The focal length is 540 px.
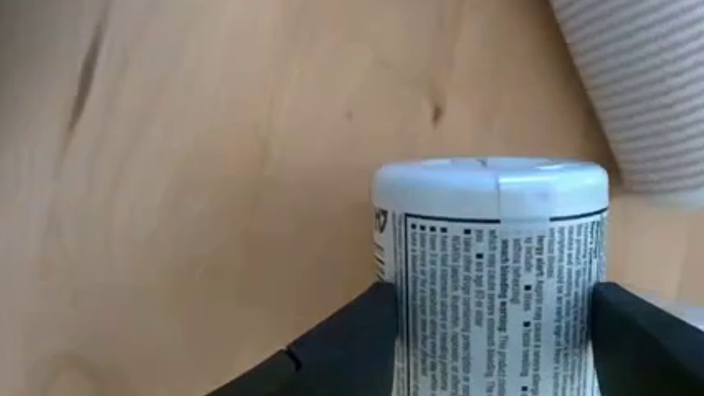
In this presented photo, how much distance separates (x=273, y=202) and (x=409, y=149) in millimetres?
38

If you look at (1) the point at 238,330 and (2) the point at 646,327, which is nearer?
(2) the point at 646,327

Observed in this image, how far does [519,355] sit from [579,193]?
0.100 feet

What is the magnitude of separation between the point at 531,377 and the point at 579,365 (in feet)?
0.036

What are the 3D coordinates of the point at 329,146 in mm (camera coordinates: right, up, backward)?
(-5, 13, -142)

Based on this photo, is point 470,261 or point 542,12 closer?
point 470,261

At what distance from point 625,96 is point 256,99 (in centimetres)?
9.6

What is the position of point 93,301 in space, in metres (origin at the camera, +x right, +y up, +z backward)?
(-0.059, -0.024, -0.131)

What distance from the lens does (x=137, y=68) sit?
13.3cm

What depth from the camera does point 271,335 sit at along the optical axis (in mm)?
139

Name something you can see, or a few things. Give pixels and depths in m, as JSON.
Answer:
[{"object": "printed label", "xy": [491, 307], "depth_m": 0.091}]

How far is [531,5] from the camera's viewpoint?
0.501ft

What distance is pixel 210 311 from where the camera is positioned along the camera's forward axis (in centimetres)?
13.6

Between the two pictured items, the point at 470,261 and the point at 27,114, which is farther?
the point at 27,114

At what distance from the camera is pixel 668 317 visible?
0.078m

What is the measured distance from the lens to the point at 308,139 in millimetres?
140

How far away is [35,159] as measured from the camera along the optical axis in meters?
0.129

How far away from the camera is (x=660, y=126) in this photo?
0.130 metres
